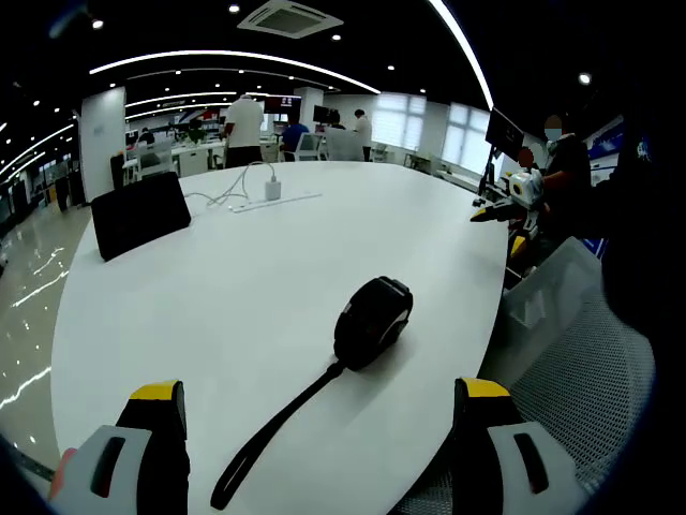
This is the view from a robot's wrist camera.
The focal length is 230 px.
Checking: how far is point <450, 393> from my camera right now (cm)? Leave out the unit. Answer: 19.5
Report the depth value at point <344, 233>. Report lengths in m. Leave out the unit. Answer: 0.450
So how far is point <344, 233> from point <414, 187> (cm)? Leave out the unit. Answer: 64.8
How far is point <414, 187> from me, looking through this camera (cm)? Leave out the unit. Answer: 91.6
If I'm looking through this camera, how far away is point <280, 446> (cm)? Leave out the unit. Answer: 14.4
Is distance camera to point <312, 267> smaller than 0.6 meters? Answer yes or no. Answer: yes
